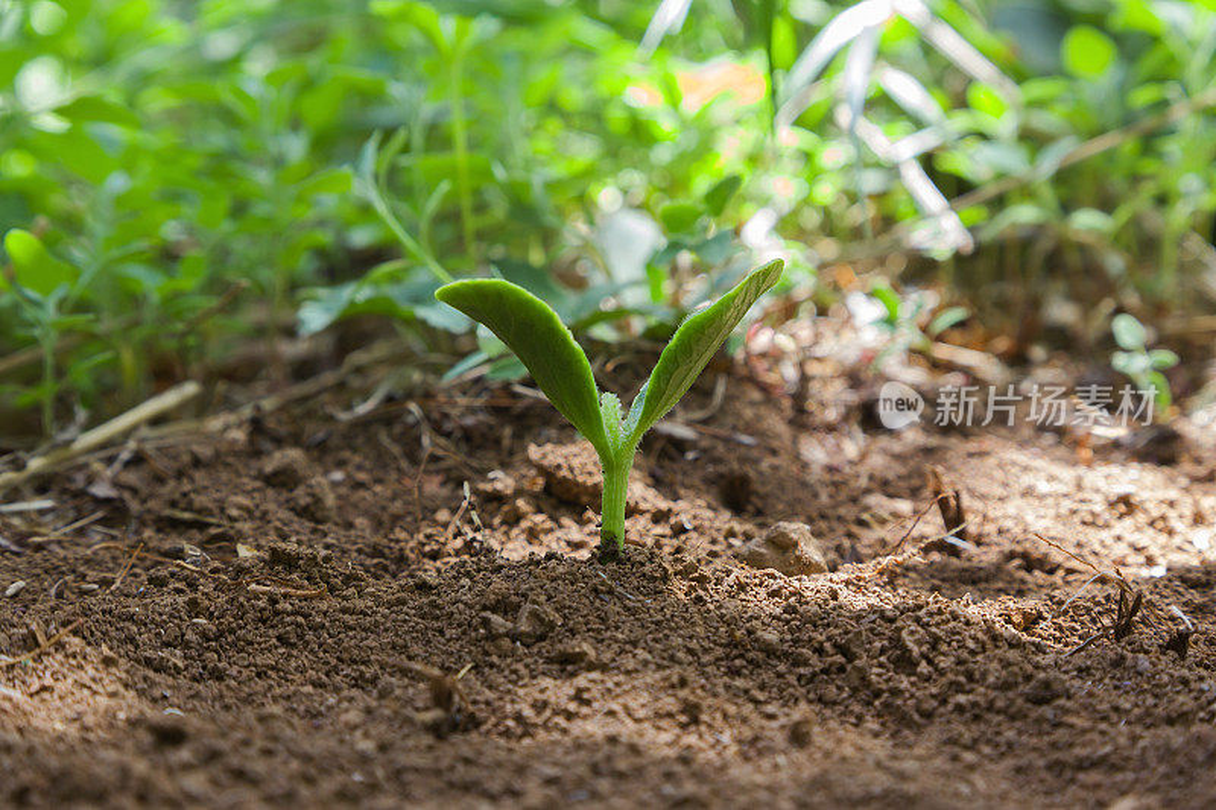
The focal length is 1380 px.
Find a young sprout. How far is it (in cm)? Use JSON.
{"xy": [578, 377], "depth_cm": 22.8}
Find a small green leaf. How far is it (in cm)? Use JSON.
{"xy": [695, 348], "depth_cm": 23.0}
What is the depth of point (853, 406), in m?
0.34
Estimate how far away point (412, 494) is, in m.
0.29
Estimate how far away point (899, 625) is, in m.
0.23
